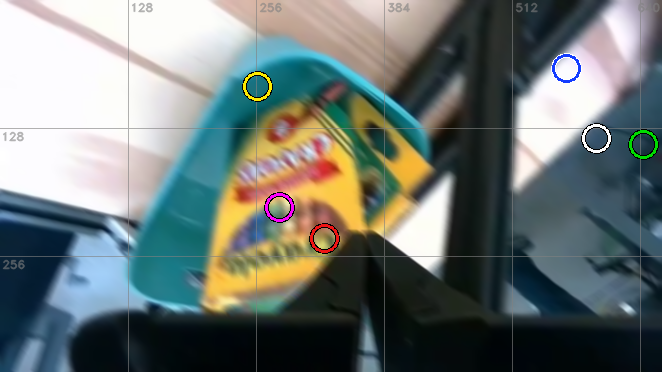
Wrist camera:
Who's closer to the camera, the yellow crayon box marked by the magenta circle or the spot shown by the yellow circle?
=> That's the yellow crayon box marked by the magenta circle.
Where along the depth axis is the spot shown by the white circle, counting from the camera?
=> I'd say 1504 mm.
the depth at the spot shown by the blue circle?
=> It's about 243 mm away.
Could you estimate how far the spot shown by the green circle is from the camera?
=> The camera is 1563 mm from the spot shown by the green circle.
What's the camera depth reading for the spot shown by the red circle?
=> I'd say 127 mm.
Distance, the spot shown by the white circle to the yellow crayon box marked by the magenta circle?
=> About 1840 mm apart.
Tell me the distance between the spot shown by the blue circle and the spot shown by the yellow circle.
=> The distance is about 224 mm.
